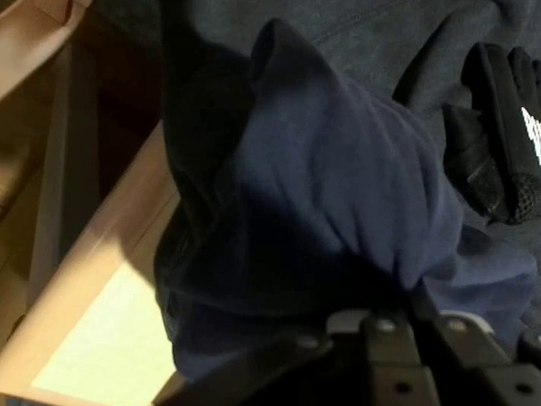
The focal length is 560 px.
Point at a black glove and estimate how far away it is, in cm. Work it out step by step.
Pixel: (512, 151)
Edges: (511, 52), (511, 223)
Apparent span = 223 − 52 = 171 px
Real span ≈ 11.7 cm
Depth = focal length × real span / apparent span = 560 × 11.7 / 171 = 38.3 cm
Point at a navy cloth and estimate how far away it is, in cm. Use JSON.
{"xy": [338, 235], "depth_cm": 15.2}
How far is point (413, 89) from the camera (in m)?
0.365
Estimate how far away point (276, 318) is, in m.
0.168
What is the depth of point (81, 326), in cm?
40.9
